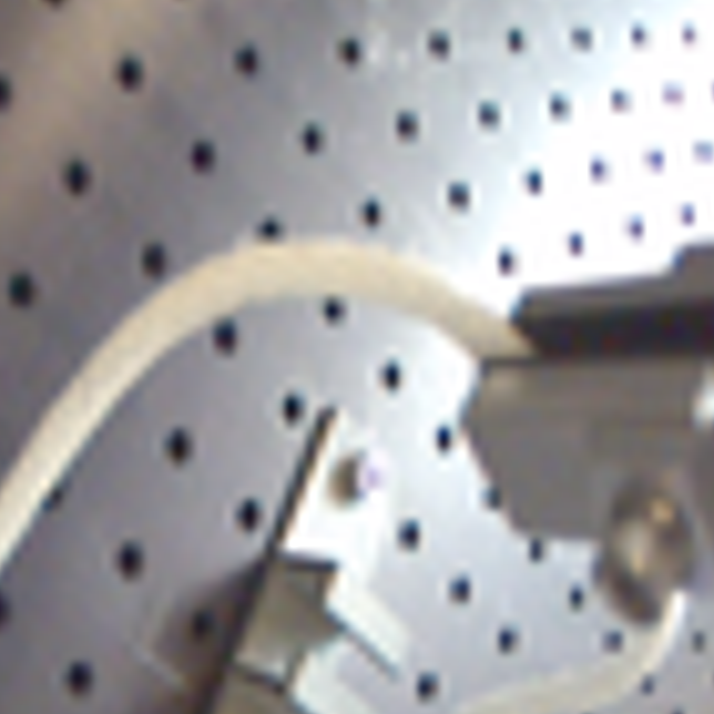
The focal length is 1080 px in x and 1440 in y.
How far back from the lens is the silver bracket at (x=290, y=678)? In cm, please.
24.4
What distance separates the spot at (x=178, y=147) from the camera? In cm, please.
26.0
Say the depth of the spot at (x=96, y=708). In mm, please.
242
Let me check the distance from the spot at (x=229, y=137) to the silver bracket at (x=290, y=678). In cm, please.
10.3
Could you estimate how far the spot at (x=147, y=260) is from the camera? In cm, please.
27.0
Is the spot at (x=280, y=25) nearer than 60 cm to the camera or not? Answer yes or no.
yes
